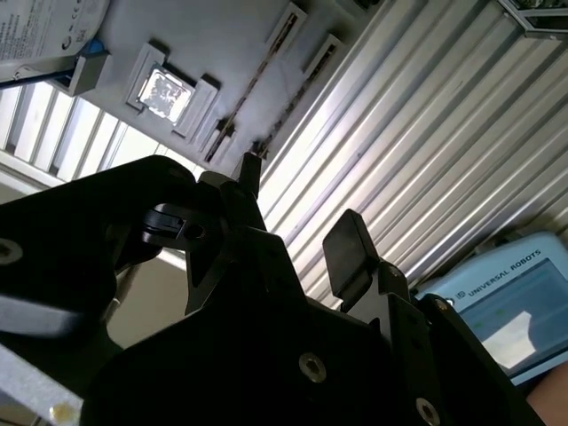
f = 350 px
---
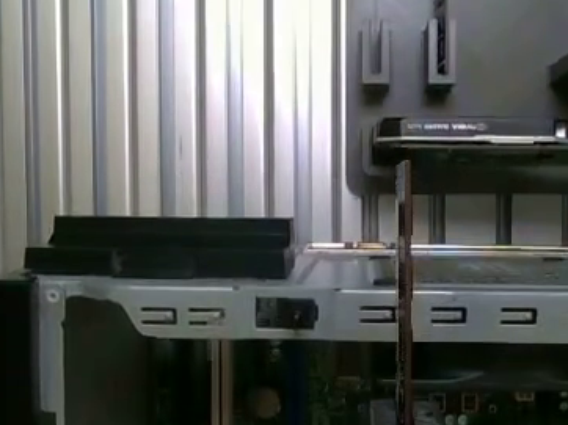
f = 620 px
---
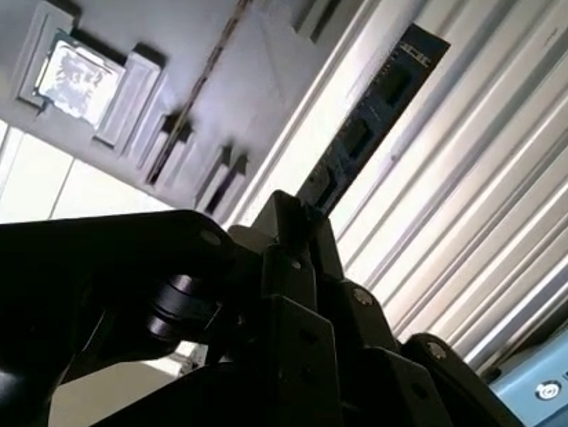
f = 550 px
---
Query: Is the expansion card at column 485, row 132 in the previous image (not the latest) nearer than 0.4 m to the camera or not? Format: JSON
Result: {"value": true}
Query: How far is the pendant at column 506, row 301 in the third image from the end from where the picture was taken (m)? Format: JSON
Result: {"value_m": 0.378}
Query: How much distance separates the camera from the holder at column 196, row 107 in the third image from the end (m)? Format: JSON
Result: {"value_m": 0.293}
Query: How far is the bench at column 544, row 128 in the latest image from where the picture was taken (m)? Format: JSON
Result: {"value_m": 0.320}
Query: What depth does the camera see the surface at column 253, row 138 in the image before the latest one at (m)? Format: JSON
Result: {"value_m": 0.365}
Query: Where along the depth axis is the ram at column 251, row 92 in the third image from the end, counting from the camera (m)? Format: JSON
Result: {"value_m": 0.297}
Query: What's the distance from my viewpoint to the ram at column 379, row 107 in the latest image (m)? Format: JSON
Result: {"value_m": 0.143}
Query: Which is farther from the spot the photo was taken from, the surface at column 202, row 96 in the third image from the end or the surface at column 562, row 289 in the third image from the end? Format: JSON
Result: {"value": "surface at column 562, row 289 in the third image from the end"}
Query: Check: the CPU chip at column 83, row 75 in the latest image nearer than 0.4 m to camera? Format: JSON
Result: {"value": true}
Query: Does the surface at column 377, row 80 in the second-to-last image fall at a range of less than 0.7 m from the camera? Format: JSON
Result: {"value": true}
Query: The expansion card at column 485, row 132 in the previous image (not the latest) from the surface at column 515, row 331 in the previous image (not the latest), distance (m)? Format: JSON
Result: {"value_m": 0.118}
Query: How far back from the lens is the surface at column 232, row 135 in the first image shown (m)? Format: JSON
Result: {"value_m": 0.315}
